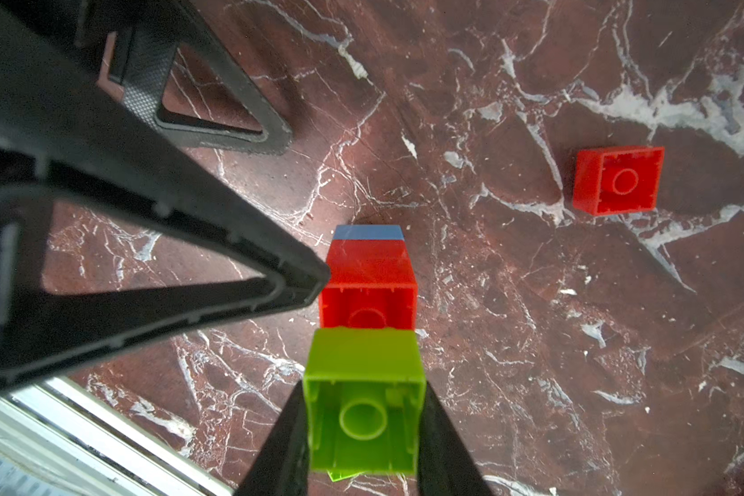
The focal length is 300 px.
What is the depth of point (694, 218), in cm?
19.0
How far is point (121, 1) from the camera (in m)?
0.099
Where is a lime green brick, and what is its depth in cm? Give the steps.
Position in the image: (363, 381)
Endpoints: (306, 401), (423, 401)
Size in the image = 423 - 306 = 117 px
Physical size ≈ 3.3 cm
Depth = focal length · physical size / size in the image = 300 · 3.3 / 117 = 8.5 cm
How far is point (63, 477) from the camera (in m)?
0.254
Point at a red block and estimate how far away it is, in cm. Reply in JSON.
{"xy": [616, 181], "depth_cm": 16.4}
